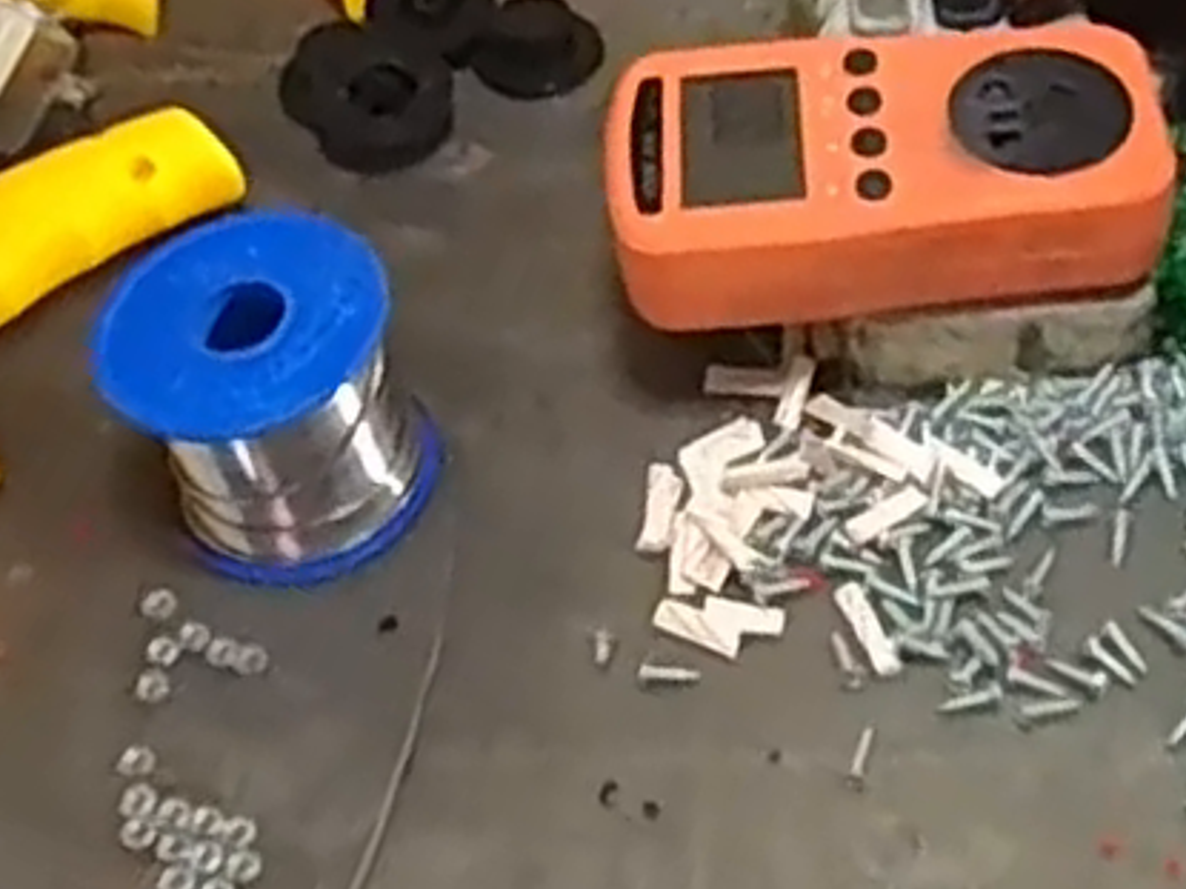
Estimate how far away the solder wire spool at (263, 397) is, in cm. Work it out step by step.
Endpoints: (179, 234), (373, 558)
Actual size ≈ 8.8 cm
Size in the image = sqrt((373 - 179)^2 + (558 - 234)^2) = 378 px
Focal length ≈ 1730 px
Distance = focal length * actual size / size in the image = 1730 * 8.8 / 378 = 40.3 cm
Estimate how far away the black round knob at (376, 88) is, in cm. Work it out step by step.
Endpoints: (277, 97), (454, 97)
Actual size ≈ 5.2 cm
Size in the image = 454 - 277 = 177 px
Distance = focal length * actual size / size in the image = 1730 * 5.2 / 177 = 50.8 cm
